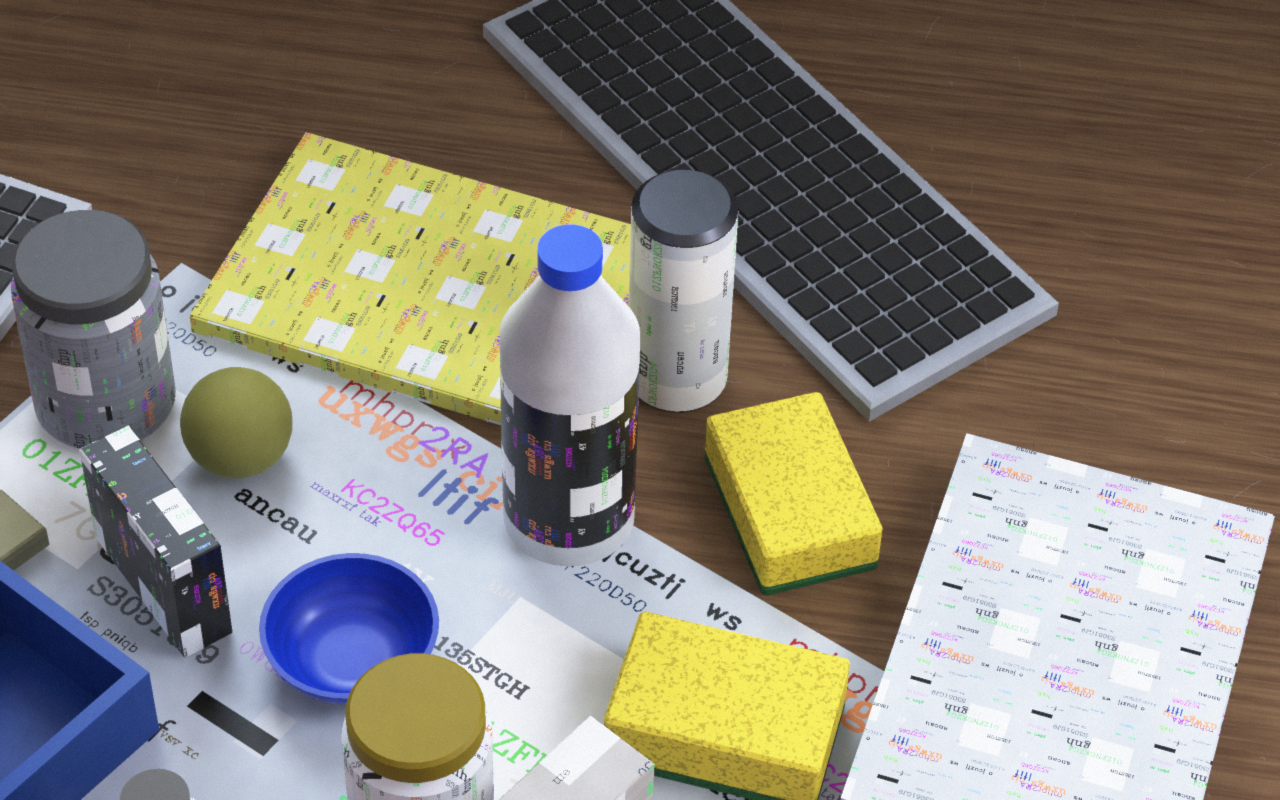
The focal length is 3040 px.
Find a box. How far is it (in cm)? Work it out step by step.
Location: (157, 541)
Edges: (87, 446), (227, 635)
Span in pixels = √((227 - 87)² + (635 - 446)²) = 235 px
Real span ≈ 11.5 cm
Distance = focal length × real span / span in pixels = 3040 × 11.5 / 235 = 148.8 cm
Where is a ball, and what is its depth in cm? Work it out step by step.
Location: (236, 422)
Edges: (180, 423), (292, 423)
Span in pixels = 292 - 180 = 112 px
Real span ≈ 5.6 cm
Distance = focal length × real span / span in pixels = 3040 × 5.6 / 112 = 152.0 cm
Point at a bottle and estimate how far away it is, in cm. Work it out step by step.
Location: (569, 406)
Edges: (500, 395), (638, 395)
Span in pixels = 638 - 500 = 138 px
Real span ≈ 6.6 cm
Distance = focal length × real span / span in pixels = 3040 × 6.6 / 138 = 145.4 cm
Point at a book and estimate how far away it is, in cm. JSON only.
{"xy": [389, 273], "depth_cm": 163.1}
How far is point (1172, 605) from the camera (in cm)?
147.2
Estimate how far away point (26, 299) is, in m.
1.489
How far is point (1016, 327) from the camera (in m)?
1.619
